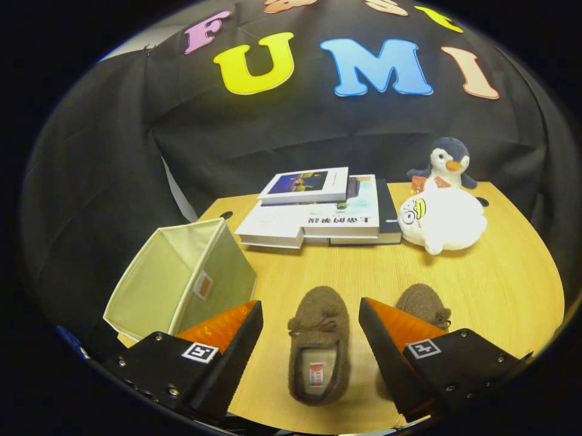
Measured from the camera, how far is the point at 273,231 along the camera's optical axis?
17.08 inches

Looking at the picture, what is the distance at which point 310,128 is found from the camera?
664 mm

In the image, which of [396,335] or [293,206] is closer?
[396,335]

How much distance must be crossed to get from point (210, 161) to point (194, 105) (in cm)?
32.9

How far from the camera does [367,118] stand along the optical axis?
22.78 inches

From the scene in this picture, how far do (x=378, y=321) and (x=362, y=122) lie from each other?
2.318 feet

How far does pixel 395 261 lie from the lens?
35.2 cm

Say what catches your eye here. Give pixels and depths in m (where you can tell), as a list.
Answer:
- storage box (183,278): 0.430 m
- dark cloth wall (293,128): 0.677 m
- wooden table (499,284)
- penguin plush (445,162): 0.333 m
- white plush toy (444,219): 0.294 m

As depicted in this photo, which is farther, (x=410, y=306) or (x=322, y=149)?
(x=322, y=149)

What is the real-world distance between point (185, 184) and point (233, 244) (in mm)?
820

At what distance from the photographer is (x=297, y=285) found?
376 millimetres

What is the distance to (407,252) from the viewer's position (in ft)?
1.180

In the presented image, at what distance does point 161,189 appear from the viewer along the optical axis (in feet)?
2.905

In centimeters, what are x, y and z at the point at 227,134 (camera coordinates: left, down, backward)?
(27.6, -40.5, -74.1)

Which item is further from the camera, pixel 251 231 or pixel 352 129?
pixel 352 129

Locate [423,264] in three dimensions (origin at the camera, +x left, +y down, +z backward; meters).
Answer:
(-0.258, 0.105, -0.318)

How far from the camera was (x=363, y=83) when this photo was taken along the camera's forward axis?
489mm

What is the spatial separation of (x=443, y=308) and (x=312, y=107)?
748mm
